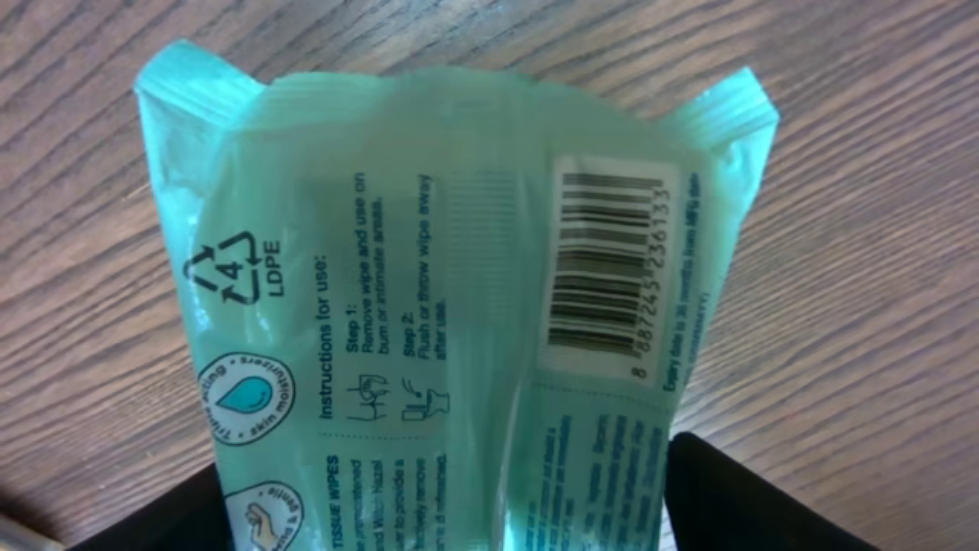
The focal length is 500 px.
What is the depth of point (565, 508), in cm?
7.5
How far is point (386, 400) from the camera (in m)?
0.07
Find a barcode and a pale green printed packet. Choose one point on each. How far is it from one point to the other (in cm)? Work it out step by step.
Barcode: pixel (606, 201), depth ≈ 6.3 cm
Pale green printed packet: pixel (450, 236), depth ≈ 6.1 cm
Offset in the image plane ≈ 2.0 cm
Depth offset = 6.3 − 6.1 = 0.2 cm
Distance = √(offset in the image plane² + depth offset²) = √(2.0² + 0.2²) = 2.0 cm
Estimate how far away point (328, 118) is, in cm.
6.1
